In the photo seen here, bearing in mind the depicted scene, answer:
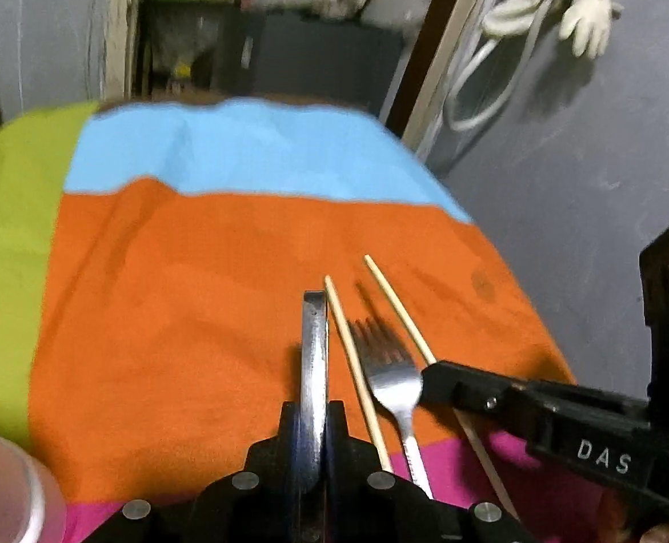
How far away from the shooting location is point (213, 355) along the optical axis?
0.154 meters

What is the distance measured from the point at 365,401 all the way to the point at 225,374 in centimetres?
6.7

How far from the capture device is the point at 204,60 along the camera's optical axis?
1.266 metres

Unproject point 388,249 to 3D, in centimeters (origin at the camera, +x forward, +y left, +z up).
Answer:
(25.2, -3.9, 1.6)

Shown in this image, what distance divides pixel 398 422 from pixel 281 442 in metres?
0.076

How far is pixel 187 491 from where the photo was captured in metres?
0.106

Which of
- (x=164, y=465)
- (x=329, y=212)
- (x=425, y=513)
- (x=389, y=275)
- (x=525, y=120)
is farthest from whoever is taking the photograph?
(x=525, y=120)

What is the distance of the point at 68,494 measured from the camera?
8.8cm

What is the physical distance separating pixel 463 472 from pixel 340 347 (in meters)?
0.092

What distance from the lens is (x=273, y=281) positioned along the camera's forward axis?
19.8 cm

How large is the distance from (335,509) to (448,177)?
0.985 m

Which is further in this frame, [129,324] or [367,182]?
[367,182]

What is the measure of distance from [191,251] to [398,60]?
3.887 feet

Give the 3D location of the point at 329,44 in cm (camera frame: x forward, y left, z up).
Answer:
(92.0, 0.0, 70.8)

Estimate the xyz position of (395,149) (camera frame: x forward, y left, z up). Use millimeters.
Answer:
(378, -70, 139)

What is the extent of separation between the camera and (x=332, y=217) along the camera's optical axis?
257mm

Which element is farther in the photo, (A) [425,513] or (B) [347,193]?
(B) [347,193]

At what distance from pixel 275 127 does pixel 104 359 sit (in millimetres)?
272

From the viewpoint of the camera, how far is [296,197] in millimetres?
261

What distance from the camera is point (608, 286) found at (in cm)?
55.5

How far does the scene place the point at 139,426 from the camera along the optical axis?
118mm

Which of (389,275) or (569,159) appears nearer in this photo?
(389,275)

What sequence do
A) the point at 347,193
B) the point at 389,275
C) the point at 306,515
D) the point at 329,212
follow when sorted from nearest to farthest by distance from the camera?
the point at 306,515 < the point at 389,275 < the point at 329,212 < the point at 347,193
